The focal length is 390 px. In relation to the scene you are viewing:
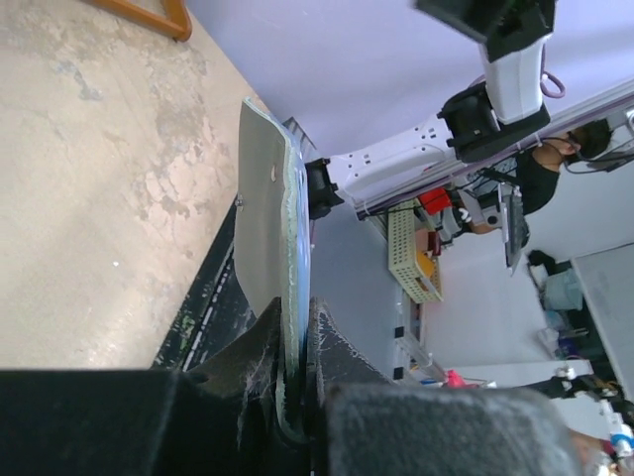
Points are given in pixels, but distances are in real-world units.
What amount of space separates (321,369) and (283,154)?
0.259 ft

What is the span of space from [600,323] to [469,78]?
2.837 m

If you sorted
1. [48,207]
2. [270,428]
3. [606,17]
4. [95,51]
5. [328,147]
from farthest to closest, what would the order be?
[328,147] → [606,17] → [95,51] → [48,207] → [270,428]

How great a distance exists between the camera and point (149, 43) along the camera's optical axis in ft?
2.006

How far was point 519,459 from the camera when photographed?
0.030m

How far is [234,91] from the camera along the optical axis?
0.768 m

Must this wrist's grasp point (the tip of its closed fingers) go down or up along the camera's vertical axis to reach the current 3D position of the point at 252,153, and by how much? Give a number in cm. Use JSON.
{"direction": "up", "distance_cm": 6.3}

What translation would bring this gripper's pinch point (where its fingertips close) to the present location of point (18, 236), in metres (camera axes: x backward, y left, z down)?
(-0.225, 0.290, -0.030)

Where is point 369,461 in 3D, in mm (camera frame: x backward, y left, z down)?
(-30, -4, 17)

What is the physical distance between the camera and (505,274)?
3183 millimetres

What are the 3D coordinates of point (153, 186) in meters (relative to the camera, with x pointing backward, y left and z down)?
(-0.526, 0.232, -0.075)

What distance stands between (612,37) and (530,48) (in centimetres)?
49.6

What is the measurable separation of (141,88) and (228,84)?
22.5 cm

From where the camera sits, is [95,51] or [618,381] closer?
[95,51]

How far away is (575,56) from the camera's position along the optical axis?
28.26 inches

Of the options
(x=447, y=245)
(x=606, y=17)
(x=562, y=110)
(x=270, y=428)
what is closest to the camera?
(x=270, y=428)

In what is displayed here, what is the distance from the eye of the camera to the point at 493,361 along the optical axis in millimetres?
2793

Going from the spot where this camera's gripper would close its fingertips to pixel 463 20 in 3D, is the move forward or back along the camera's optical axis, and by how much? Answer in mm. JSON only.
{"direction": "forward", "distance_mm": 49}

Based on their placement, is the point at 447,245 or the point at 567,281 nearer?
the point at 447,245

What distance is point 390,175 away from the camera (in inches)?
23.56

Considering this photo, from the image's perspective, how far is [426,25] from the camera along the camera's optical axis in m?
0.726

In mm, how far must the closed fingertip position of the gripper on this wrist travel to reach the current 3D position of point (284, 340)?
46

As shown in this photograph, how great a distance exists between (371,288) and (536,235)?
2.723m

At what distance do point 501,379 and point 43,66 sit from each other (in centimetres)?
294.3

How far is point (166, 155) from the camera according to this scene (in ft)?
1.854

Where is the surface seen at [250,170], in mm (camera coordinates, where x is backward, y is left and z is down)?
(-166, 31, -31)

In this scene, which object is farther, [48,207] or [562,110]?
[562,110]
